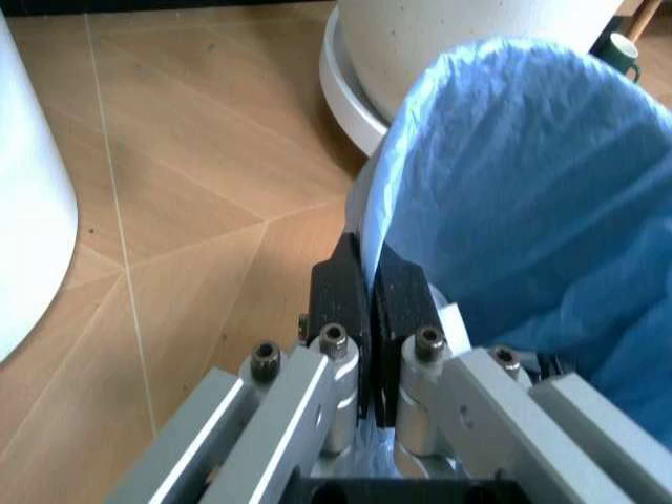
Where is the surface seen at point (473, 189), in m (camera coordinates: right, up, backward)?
(0.088, 0.031, -0.214)

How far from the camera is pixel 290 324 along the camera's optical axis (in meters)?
0.471

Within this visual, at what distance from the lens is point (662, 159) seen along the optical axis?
0.182 metres

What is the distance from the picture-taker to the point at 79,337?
1.317 feet

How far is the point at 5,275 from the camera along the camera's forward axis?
33.5 centimetres

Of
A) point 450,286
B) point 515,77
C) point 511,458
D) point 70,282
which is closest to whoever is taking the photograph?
point 511,458

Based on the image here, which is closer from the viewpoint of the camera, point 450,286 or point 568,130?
point 568,130

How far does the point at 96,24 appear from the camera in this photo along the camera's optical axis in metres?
0.625

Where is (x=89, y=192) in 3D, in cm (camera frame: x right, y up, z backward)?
(-35.3, 6.8, -48.2)

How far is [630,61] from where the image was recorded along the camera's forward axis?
90.5cm

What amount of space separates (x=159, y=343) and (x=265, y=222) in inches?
7.82

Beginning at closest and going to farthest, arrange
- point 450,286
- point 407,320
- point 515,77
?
point 407,320, point 515,77, point 450,286

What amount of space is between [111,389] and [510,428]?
1.465ft

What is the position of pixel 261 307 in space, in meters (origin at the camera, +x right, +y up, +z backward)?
(-0.101, -0.054, -0.472)

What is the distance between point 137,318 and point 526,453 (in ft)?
1.529

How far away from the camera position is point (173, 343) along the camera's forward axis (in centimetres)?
42.5

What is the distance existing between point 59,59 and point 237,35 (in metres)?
0.316

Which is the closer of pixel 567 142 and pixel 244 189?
pixel 567 142

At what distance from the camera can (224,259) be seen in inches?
19.25

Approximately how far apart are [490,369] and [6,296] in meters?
0.460

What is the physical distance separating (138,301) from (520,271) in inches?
17.12

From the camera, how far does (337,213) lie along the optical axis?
570 millimetres

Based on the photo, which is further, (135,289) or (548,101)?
(135,289)
